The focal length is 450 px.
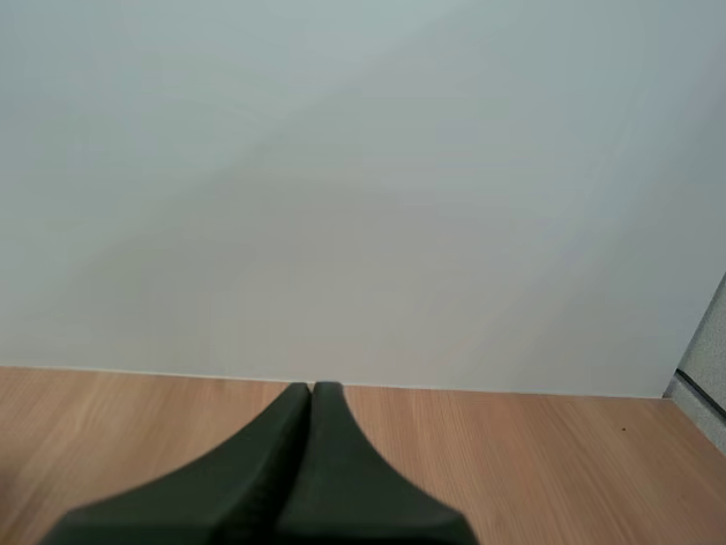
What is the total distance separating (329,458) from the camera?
7.4 centimetres

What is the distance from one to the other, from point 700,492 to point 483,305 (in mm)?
273

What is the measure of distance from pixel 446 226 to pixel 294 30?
8.50 inches

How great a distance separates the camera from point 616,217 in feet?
1.45

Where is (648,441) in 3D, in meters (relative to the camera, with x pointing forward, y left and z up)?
(0.481, -0.312, -0.186)

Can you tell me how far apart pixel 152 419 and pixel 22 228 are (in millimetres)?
220

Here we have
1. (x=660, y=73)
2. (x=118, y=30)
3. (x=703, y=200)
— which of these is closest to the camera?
(x=118, y=30)

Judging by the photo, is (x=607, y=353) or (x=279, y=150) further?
(x=607, y=353)

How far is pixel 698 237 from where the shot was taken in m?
0.46

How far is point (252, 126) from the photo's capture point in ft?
1.27

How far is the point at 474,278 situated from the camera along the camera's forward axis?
464mm

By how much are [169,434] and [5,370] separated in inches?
8.44

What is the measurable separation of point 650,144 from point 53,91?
52.2 centimetres

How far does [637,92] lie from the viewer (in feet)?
1.28

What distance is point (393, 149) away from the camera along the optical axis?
400mm

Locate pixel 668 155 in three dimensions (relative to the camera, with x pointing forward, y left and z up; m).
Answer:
(0.417, -0.288, 0.110)

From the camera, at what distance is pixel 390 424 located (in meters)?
0.47

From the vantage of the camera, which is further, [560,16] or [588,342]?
[588,342]

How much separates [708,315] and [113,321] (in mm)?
655

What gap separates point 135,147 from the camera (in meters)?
0.39

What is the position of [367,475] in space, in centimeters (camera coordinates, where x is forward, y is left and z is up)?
(6.8, -0.1, -3.1)

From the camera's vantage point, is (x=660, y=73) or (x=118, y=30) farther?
(x=660, y=73)

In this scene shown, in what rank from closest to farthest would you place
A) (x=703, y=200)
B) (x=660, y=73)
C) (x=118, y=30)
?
(x=118, y=30) → (x=660, y=73) → (x=703, y=200)
